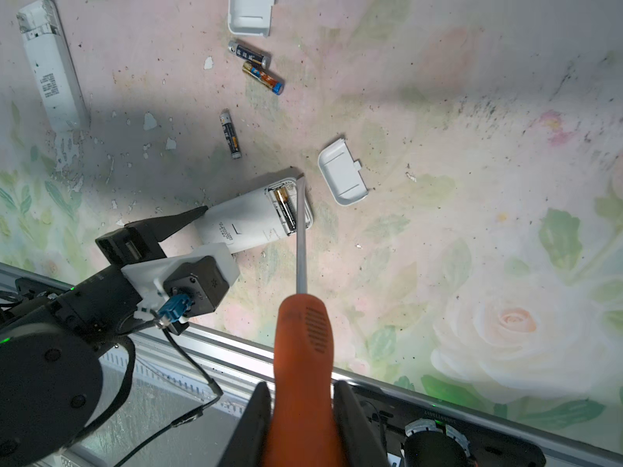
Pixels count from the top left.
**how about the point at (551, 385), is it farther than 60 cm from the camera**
No

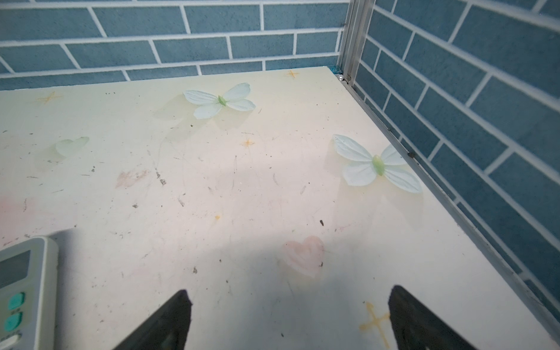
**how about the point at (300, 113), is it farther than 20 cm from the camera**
Yes

